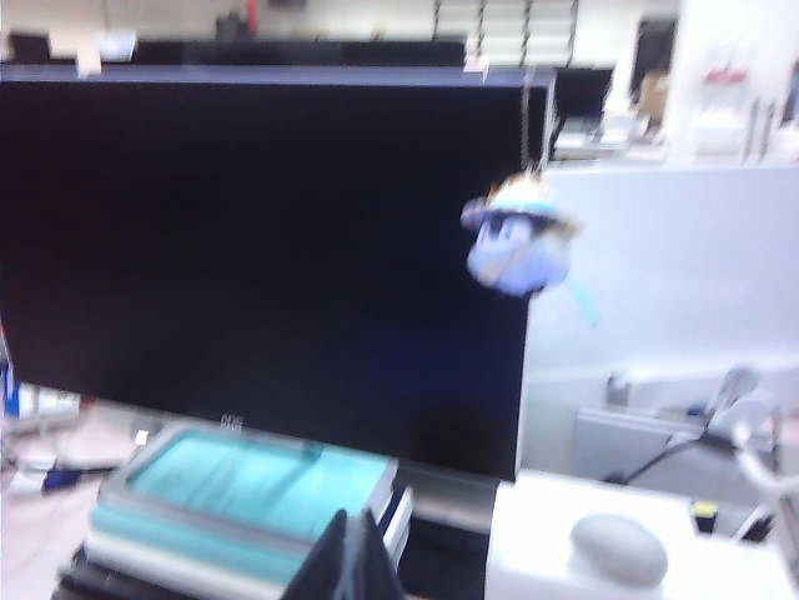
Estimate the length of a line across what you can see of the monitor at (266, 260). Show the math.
True span ≈ 30.9 cm
Edges: (266, 430), (268, 69)
Span in the image = √((268 − 266)² + (430 − 69)²) = 361 px
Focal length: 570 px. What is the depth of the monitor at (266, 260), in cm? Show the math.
Depth = focal length × true span / span in the image = 570 × 30.9 / 361 = 48.8 cm
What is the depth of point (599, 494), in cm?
55.0
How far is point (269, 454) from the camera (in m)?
0.633
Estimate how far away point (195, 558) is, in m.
0.525
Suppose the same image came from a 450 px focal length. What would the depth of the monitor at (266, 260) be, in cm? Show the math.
Depth = focal length × true span / span in the image = 450 × 30.9 / 361 = 38.5 cm
